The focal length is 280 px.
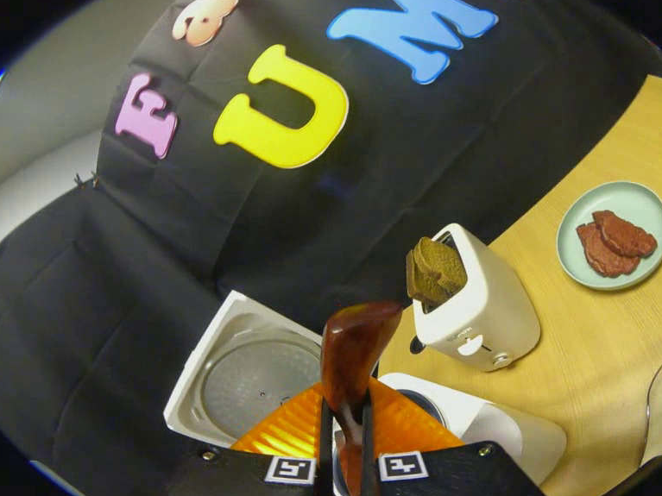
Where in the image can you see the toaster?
(474, 301)

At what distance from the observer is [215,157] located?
2.280 feet

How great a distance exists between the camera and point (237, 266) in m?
0.901

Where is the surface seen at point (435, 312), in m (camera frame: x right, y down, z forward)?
(0.140, 0.098, 0.344)

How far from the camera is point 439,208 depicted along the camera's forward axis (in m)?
0.651

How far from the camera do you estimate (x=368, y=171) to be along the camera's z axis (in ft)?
2.108

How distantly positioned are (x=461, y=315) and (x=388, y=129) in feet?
1.590

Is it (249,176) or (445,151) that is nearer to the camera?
(445,151)

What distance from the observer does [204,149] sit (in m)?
0.689

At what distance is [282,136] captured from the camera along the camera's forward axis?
2.061ft

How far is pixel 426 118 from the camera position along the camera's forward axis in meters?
0.534

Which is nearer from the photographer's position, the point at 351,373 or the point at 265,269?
the point at 351,373

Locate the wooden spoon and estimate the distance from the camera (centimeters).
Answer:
(350, 353), 8.8 centimeters

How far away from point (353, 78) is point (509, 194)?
1.599 feet

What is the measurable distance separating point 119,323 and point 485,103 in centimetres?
135.8

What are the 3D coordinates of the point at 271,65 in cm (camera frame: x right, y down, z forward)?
(-14.9, -50.5, 52.1)

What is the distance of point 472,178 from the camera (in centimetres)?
58.4

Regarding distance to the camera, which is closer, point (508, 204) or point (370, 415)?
point (370, 415)

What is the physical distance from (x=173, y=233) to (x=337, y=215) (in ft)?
2.000
